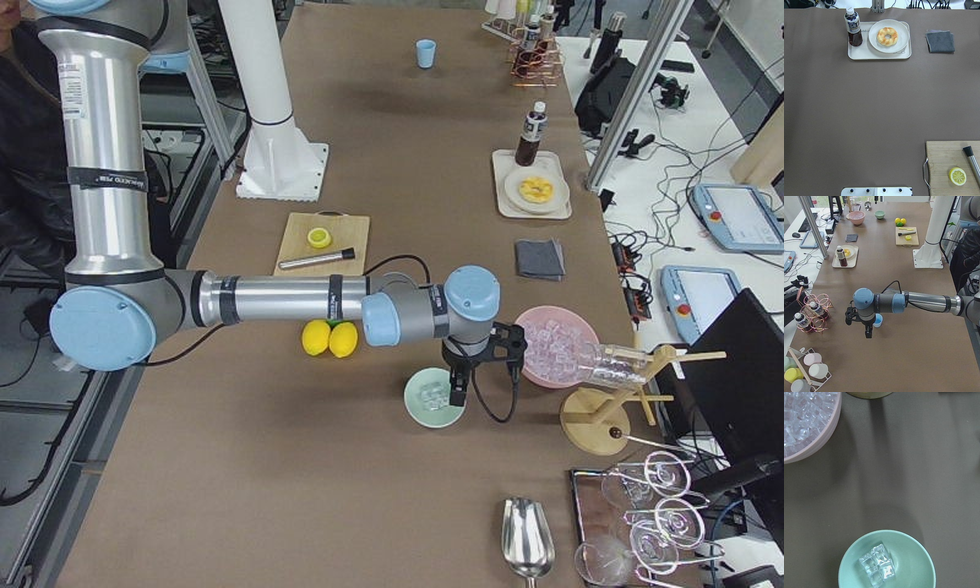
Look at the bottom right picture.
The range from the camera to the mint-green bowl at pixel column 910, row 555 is 0.309 m.
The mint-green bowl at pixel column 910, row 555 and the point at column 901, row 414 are 0.239 m apart.
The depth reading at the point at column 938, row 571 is 0.321 m.
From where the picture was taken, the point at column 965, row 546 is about 0.319 m away.
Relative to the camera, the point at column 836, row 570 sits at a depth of 0.324 m.
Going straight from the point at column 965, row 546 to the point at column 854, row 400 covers 0.315 m.
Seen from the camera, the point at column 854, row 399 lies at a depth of 0.331 m.
